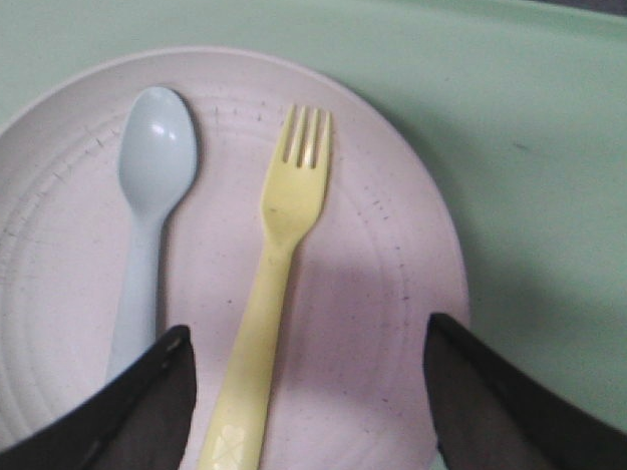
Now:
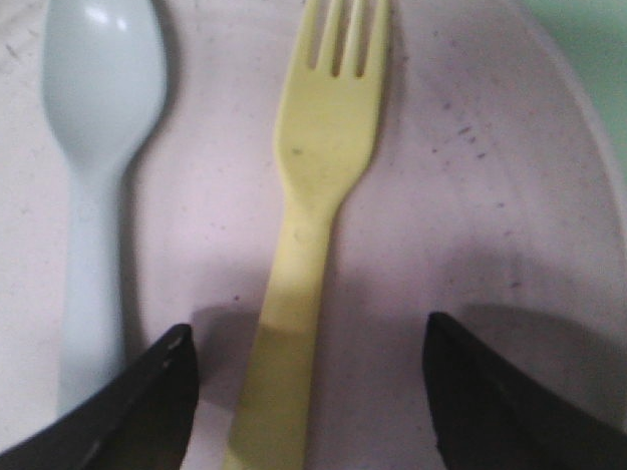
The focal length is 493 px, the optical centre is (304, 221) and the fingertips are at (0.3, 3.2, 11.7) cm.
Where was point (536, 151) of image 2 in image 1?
[415, 216]
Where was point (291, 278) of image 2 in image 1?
[265, 288]
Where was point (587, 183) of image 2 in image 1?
[439, 235]
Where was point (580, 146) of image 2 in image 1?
[435, 214]
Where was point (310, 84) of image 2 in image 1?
[284, 171]
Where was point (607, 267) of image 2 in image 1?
[452, 283]
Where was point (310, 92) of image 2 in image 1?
[283, 176]
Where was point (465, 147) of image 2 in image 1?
[377, 212]
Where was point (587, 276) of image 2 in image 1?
[443, 290]
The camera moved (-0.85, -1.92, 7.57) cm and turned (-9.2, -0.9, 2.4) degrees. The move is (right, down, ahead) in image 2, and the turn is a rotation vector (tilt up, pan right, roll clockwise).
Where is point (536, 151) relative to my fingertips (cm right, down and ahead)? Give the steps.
Same point in image 1: (415, 216)
Lens distortion: small
With the camera's turn undone = (415, 216) rotated by (9.2, 0.9, -2.4) degrees = (423, 131)
Parallax in x = 423 - 536 = -113 px
Pixels from centre = 423 - 304 = 119 px
Depth = (focal length * move right - pixels from centre * move ahead) / parallax = (493 * (-0.85) - 119 * 7.57) / (-113) = (-419.05 - 900.83) / (-113) = -1319.88 / (-113) = 11.7 cm
Right of the camera = (x - centre x) * depth / focal length = (536 - 304) * 11.7 / 493 = 5.5 cm
Down from the camera = (y - centre y) * depth / focal length = (151 - 221) * 11.7 / 493 = -1.7 cm
From the fingertips = (right, down, depth) - fingertips = (5.5, -1.7, 11.7) - (0.3, 3.2, 11.7) = (5.2, -4.9, 0.0) cm
Is that point where the fingertips would close? no
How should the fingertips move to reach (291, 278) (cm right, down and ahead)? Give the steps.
Same point in image 1: (265, 288)
Lens distortion: small
With the camera's turn undone = (265, 288) rotated by (9.2, 0.9, -2.4) degrees = (274, 210)
Parallax in y = 210 - 278 = -68 px
Pixels from centre = 210 - 221 = -11 px
Depth = (focal length * move down - pixels from centre * move ahead) / parallax = (493 * (-1.92) - (-11) * 7.57) / (-68) = (-946.56 - (-83.27)) / (-68) = -863.29 / (-68) = 12.7 cm
Right of the camera = (x - centre x) * depth / focal length = (291 - 304) * 12.7 / 493 = -0.3 cm
Down from the camera = (y - centre y) * depth / focal length = (278 - 221) * 12.7 / 493 = 1.5 cm
From the fingertips = (right, down, depth) - fingertips = (-0.3, 1.5, 12.7) - (0.3, 3.2, 11.7) = (-0.6, -1.7, 1.0) cm
Is that point where the fingertips would close? no
